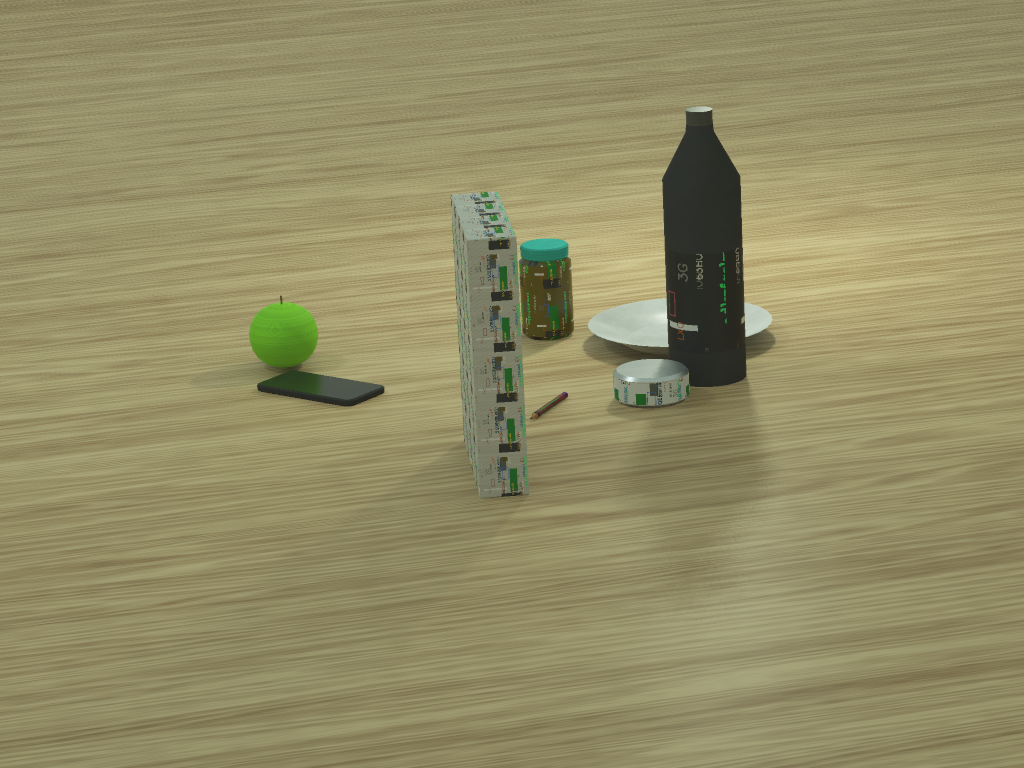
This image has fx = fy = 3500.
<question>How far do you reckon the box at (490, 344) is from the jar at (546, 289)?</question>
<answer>Approximately 0.60 m.</answer>
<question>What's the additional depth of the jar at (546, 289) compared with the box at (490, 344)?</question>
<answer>By about 0.59 m.</answer>
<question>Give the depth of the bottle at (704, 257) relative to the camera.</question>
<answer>3.92 m.</answer>
